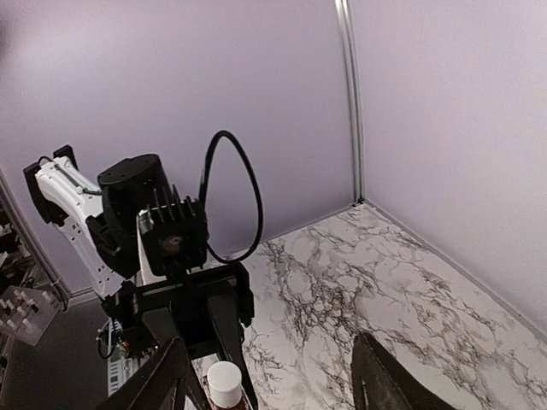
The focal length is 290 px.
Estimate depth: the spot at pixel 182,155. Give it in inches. 29 inches
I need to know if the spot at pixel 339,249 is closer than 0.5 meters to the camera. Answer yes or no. no
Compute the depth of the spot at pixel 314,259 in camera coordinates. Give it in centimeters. 75 centimeters
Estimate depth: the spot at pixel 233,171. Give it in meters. 0.80 meters
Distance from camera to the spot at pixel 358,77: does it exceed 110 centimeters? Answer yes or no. no
